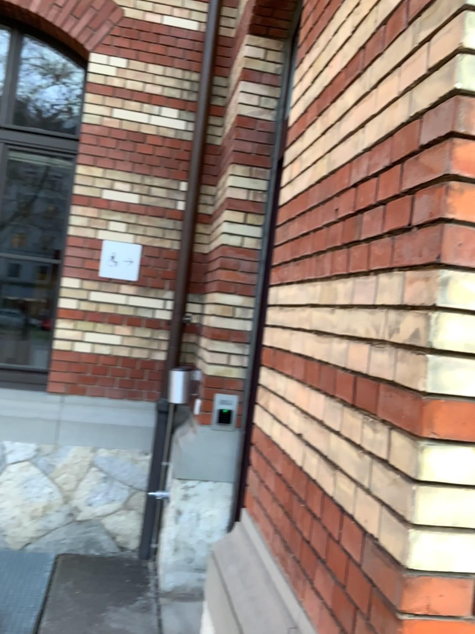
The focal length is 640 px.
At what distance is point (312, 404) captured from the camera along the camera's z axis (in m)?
1.63

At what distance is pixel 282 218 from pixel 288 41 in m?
1.80

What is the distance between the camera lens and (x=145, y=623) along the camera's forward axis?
3342mm

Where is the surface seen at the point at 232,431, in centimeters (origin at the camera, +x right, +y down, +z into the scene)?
(-3, 66, 375)

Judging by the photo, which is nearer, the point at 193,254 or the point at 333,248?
the point at 333,248

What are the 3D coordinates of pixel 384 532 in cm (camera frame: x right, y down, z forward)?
(26, 38, 114)

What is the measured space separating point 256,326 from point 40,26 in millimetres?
2668

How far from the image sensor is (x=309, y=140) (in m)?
1.96

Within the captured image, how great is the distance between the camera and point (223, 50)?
436 cm

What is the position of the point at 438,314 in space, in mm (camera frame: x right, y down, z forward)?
(334, -4, 1062)

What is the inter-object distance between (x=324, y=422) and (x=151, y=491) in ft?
10.0

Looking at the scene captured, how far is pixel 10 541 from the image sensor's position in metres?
4.19

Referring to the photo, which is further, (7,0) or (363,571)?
(7,0)

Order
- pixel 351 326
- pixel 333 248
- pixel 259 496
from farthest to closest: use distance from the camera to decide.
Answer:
pixel 259 496
pixel 333 248
pixel 351 326

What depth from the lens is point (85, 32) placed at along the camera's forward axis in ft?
14.2

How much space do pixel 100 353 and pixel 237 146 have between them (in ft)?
5.55

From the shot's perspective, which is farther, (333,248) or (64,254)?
(64,254)

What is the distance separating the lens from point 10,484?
421 cm

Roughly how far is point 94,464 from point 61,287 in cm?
120

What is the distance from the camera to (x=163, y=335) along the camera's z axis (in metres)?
4.45

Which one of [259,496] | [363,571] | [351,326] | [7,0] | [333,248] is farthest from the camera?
[7,0]

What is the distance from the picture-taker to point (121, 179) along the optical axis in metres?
4.39

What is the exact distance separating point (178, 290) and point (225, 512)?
1555 mm
